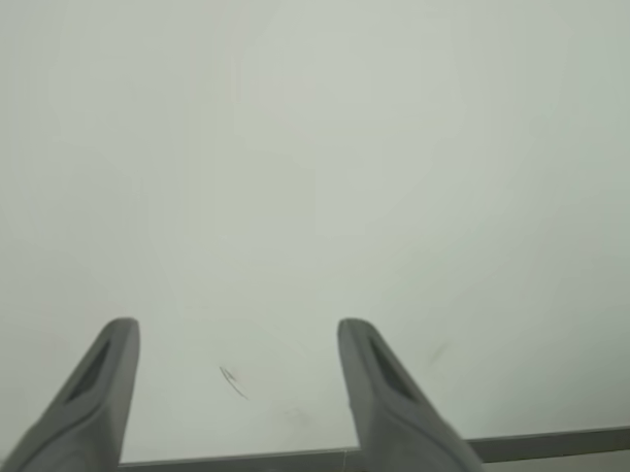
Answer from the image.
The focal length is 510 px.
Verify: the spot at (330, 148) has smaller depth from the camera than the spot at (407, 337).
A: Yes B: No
A
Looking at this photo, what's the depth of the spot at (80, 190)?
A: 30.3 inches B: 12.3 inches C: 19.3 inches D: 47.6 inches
C
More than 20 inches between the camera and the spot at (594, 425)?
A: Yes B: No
A
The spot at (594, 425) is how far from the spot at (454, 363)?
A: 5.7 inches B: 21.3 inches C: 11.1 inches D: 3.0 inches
C
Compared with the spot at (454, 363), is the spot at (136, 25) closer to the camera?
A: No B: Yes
B
